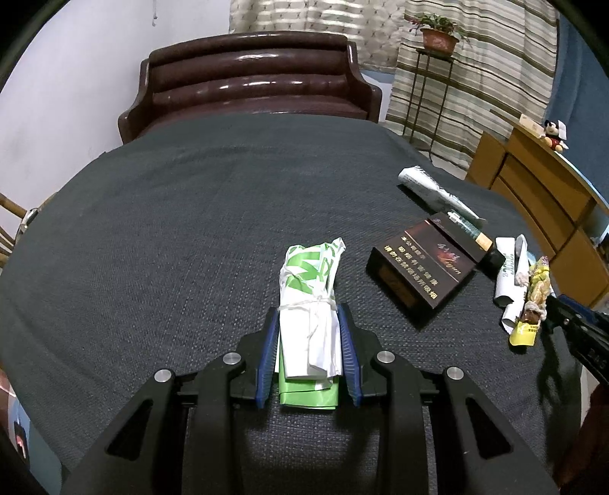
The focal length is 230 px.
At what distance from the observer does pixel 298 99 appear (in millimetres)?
1454

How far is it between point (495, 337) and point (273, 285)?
16.4 centimetres

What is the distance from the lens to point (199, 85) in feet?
4.348

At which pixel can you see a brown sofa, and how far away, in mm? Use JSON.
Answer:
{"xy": [247, 84], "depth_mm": 1400}

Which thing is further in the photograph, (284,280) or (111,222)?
(111,222)

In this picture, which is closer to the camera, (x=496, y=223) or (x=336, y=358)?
(x=336, y=358)

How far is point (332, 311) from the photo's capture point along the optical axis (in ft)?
0.350

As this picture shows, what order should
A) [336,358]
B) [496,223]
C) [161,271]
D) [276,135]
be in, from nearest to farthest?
[336,358], [161,271], [496,223], [276,135]

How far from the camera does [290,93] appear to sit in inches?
59.43

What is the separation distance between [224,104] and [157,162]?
1537 millimetres

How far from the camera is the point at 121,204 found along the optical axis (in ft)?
0.638

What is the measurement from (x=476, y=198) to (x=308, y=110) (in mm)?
1443

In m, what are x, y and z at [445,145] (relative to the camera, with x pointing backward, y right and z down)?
(-1.582, 1.158, -0.946)

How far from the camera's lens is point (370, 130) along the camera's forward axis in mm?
408

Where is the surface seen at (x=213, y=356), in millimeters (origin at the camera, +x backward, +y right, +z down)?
(-111, -52, 54)

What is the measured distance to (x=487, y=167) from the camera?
44.09 inches

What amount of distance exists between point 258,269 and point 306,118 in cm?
39.2

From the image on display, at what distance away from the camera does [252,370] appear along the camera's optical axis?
7.5 cm

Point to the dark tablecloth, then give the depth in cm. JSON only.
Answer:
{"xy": [172, 228], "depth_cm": 17.4}
